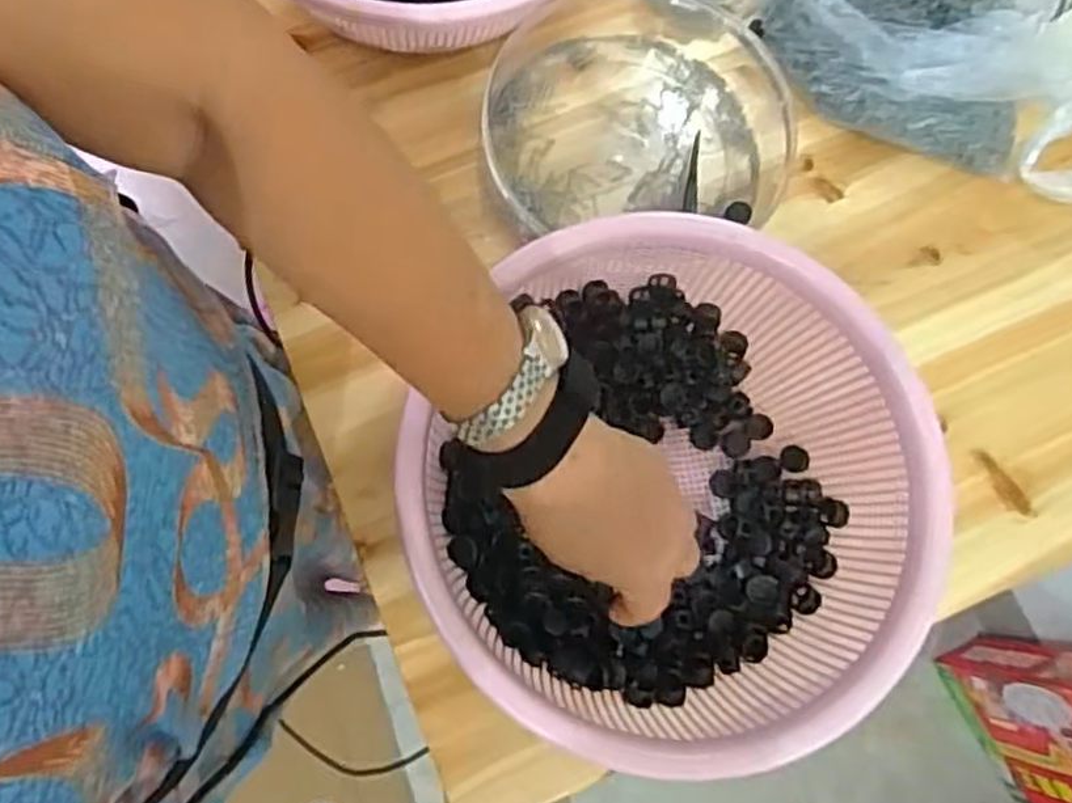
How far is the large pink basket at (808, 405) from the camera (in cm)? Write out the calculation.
Edges: (673, 211), (673, 779)
Actual size ≈ 31.9 cm
Apparent size = 779 - 211 = 568 px
Focal length ≈ 880 px
Depth = focal length × actual size / apparent size = 880 × 31.9 / 568 = 49.4 cm
